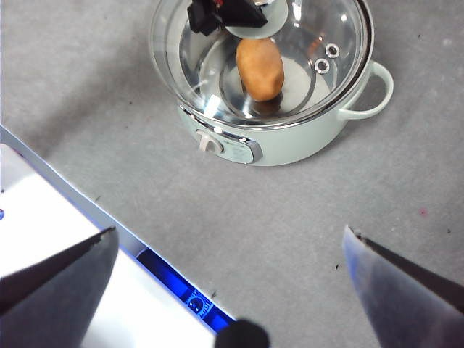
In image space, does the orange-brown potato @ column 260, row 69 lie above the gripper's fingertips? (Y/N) Y.
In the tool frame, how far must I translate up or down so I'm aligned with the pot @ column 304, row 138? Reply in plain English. The up/down move of the end effector in its own frame that lines it up with the pot @ column 304, row 138 is 0.028 m down.
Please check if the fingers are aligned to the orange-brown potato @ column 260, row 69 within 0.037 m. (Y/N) N
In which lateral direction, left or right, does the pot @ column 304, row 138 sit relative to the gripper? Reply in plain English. From the hand's current position, the pot @ column 304, row 138 is to the right.
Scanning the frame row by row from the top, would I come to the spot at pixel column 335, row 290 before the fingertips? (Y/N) N.
